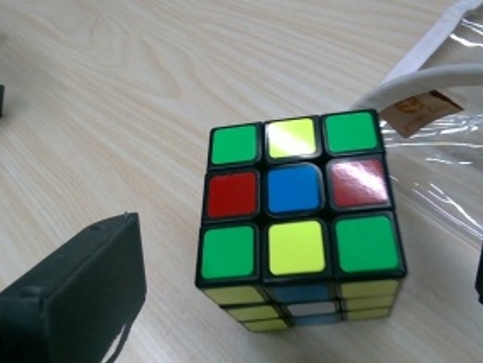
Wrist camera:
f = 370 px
Input: Roughly how far is the small tag seen at [423, 108] from the scrambled puzzle cube seen at [299, 210] in the actual scene?
Output: 80 mm.
Input: If I'm looking through this camera, how far away is the small tag?
Output: 148 mm.
Input: How wide is the scrambled puzzle cube, for grasping purposes?
Output: 54 mm.
